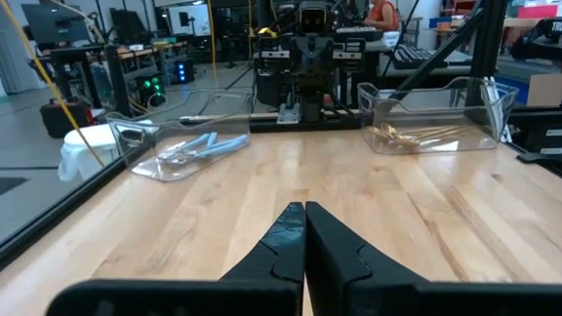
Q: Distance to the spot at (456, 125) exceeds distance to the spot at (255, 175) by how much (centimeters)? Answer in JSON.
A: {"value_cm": 8.7}
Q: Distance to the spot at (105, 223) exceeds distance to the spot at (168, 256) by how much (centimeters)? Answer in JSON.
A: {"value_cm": 7.1}
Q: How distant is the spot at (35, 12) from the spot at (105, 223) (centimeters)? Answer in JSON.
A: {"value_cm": 410.8}
